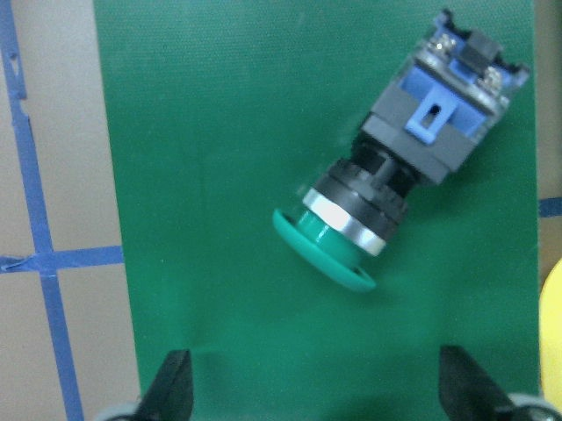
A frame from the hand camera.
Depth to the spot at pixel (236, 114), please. Depth: 145 mm.
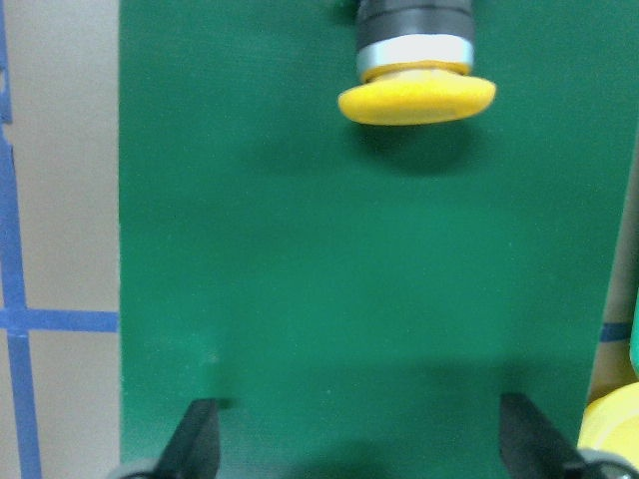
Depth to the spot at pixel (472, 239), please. Depth: 140 mm.
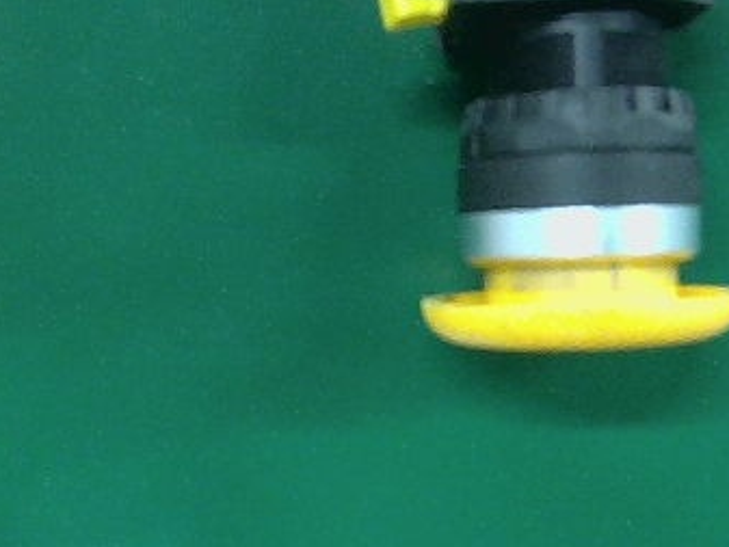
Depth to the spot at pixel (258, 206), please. Depth: 137 mm.
